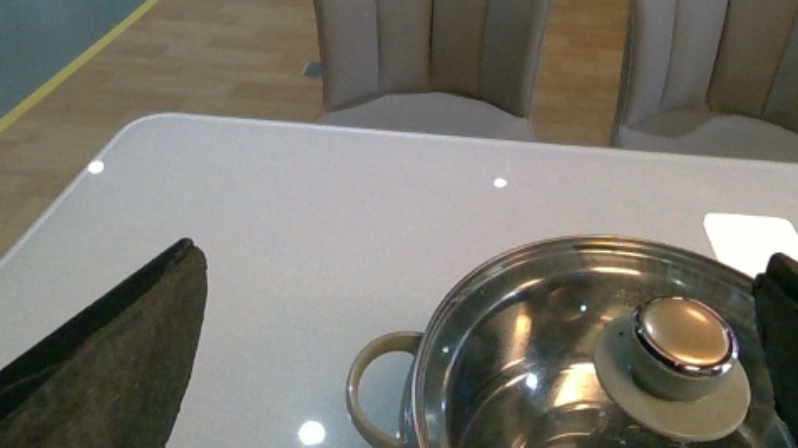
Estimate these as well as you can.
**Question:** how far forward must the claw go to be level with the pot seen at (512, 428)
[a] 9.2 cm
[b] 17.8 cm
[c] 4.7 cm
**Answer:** b

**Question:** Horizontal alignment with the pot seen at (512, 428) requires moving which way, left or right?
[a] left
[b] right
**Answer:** b

